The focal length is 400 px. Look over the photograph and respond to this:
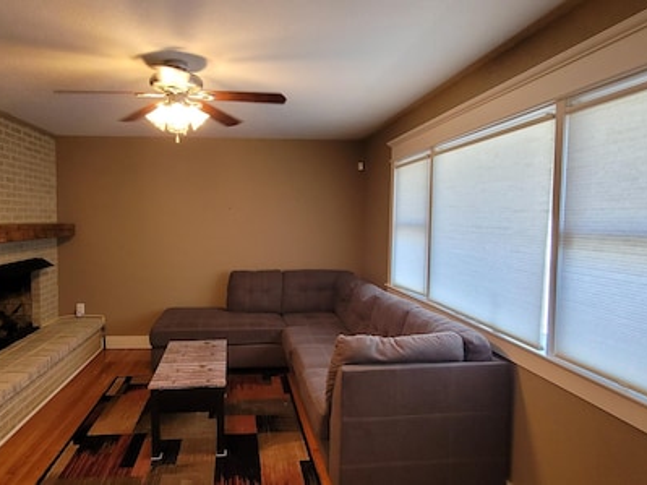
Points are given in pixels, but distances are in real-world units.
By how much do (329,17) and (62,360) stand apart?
344 cm

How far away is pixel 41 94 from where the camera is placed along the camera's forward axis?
271 cm

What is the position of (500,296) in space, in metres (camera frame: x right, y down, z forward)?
(1.01, 0.31, 2.52)

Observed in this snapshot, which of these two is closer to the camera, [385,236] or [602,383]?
[602,383]

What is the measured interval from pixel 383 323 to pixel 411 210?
1119 mm

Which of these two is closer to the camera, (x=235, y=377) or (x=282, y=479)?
(x=282, y=479)

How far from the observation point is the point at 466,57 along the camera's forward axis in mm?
2420

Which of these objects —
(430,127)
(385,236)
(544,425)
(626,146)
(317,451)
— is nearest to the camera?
(626,146)

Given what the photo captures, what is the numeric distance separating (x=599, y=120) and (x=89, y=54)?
2492mm

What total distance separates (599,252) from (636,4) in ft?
3.06

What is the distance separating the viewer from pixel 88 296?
4.25m

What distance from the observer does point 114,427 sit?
8.79 ft

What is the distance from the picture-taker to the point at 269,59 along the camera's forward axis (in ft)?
7.45

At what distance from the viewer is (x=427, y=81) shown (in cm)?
282

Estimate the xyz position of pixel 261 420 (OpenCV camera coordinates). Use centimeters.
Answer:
(-47, 131, 290)

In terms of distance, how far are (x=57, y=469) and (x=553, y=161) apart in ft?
10.5

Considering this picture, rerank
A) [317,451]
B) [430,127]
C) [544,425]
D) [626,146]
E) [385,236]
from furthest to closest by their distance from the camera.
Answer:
[385,236], [430,127], [317,451], [544,425], [626,146]

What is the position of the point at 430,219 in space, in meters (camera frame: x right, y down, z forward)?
(0.83, -0.18, 3.38)

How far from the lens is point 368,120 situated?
3.88 metres

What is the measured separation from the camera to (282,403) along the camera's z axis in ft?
10.5

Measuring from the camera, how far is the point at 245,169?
4.55 meters

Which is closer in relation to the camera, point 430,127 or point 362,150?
point 430,127

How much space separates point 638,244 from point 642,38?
739 millimetres
